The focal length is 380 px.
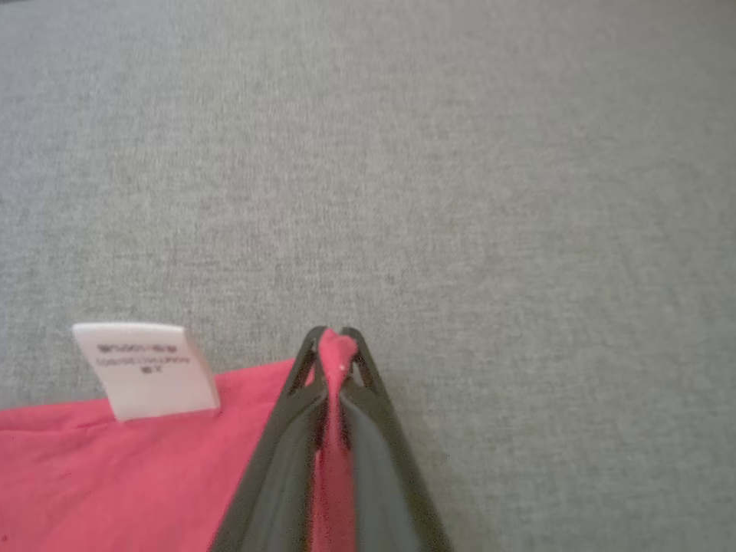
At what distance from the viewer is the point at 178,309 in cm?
12.3

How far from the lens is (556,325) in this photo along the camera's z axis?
14.1 centimetres

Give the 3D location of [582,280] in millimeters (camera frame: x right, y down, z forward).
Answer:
(80, 2, 149)

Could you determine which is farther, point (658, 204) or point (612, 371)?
point (658, 204)

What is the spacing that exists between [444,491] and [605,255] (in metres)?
0.11

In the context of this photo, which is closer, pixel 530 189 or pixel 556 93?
pixel 530 189

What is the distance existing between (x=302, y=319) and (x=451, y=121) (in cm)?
10.9

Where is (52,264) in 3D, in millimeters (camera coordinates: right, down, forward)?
(-112, -4, 123)

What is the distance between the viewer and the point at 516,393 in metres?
0.13

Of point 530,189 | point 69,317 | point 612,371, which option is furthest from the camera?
point 530,189

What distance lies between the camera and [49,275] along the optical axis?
4.80 inches

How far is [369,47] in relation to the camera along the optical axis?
0.19 m

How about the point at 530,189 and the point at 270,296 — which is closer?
the point at 270,296

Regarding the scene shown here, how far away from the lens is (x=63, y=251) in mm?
126

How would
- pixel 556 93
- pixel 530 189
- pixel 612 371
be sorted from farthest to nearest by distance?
pixel 556 93
pixel 530 189
pixel 612 371

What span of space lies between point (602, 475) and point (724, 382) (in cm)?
6.2

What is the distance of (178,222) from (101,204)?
1.22 inches

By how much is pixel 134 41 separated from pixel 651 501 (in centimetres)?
28.0

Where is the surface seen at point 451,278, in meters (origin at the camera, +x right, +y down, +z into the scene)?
(0.030, 0.001, 0.142)

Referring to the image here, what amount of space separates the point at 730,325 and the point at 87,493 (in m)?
0.23

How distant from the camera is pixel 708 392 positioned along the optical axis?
0.14 m

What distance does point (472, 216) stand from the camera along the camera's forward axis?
0.15 metres

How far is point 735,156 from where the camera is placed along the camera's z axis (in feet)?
0.62
